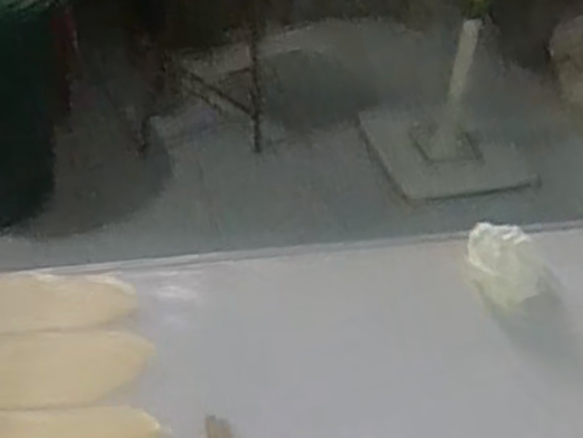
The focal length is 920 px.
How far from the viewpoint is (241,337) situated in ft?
2.603

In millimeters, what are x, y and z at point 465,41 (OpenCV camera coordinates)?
(455, -464, 2421)

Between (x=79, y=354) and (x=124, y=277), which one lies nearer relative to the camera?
(x=79, y=354)

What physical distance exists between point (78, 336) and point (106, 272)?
0.088 metres

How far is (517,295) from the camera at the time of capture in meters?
0.877

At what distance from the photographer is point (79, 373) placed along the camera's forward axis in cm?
74.7

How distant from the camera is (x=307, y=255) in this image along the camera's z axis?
0.904 meters

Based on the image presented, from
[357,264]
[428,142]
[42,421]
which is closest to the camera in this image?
[42,421]

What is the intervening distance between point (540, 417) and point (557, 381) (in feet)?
0.146

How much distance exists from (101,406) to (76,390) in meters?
0.025

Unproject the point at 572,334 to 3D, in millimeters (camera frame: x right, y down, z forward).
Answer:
(254, 104, 845)

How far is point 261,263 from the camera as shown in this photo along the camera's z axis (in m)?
0.886

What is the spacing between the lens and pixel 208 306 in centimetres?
82.0

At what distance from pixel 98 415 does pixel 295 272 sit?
0.775 feet

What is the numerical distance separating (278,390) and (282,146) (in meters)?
1.792

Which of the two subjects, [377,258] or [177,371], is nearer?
[177,371]

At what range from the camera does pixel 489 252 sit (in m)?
0.897

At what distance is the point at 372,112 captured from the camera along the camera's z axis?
2503 mm

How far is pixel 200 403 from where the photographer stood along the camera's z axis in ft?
2.430

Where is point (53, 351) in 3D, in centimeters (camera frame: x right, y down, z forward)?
(-19.8, 11.1, 76.3)

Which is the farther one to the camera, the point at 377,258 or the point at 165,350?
the point at 377,258

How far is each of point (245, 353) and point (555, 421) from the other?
261 mm

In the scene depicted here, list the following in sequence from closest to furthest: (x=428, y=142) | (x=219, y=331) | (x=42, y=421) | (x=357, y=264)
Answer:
1. (x=42, y=421)
2. (x=219, y=331)
3. (x=357, y=264)
4. (x=428, y=142)
